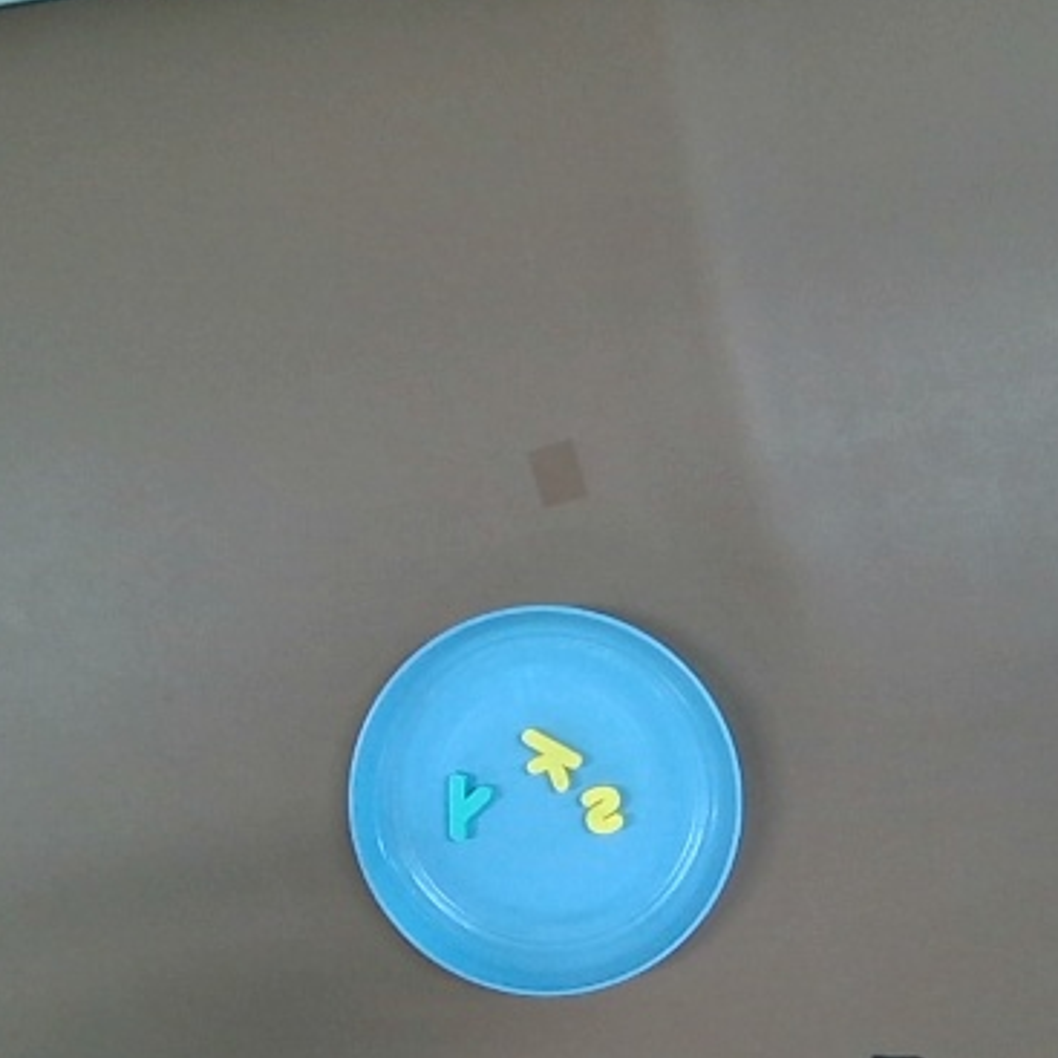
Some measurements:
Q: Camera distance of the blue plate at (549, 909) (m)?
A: 0.581 metres.
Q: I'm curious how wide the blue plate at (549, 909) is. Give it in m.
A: 0.198 metres.
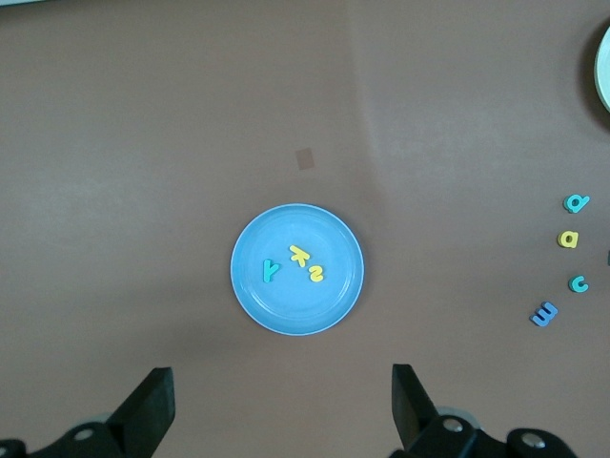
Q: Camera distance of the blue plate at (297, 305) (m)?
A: 0.570 metres.
